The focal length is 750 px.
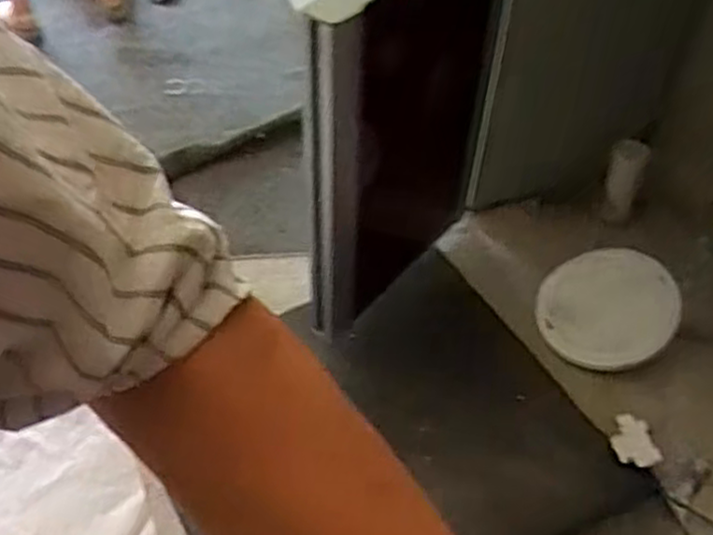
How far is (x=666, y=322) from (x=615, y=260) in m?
0.16

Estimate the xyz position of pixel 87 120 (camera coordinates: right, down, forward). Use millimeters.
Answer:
(-93, -51, 253)

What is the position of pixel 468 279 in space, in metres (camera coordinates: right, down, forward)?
(0.237, 0.025, 1.600)

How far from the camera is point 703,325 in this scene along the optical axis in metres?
1.62

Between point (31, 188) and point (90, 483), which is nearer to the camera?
point (31, 188)

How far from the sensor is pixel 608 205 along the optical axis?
1968 mm

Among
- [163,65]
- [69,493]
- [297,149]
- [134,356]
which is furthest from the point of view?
[163,65]

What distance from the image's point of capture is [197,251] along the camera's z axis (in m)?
0.26

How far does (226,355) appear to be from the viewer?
27.0cm

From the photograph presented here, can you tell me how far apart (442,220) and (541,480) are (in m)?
0.96

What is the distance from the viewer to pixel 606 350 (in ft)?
5.24

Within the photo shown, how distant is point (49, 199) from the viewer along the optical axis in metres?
0.21

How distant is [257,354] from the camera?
273mm

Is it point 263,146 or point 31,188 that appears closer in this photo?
point 31,188

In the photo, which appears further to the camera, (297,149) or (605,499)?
(297,149)

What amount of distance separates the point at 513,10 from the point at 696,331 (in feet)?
2.54

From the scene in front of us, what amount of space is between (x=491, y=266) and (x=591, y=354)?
0.900 ft

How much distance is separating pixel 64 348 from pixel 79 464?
1264mm

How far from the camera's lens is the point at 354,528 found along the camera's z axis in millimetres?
272

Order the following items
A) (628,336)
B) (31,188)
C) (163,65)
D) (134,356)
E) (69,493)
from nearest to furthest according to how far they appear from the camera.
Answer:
1. (31,188)
2. (134,356)
3. (69,493)
4. (628,336)
5. (163,65)

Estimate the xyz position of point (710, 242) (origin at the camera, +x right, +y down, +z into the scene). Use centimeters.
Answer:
(70.5, -4.9, 153.5)

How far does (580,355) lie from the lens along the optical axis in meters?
1.60

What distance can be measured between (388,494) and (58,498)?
1248mm
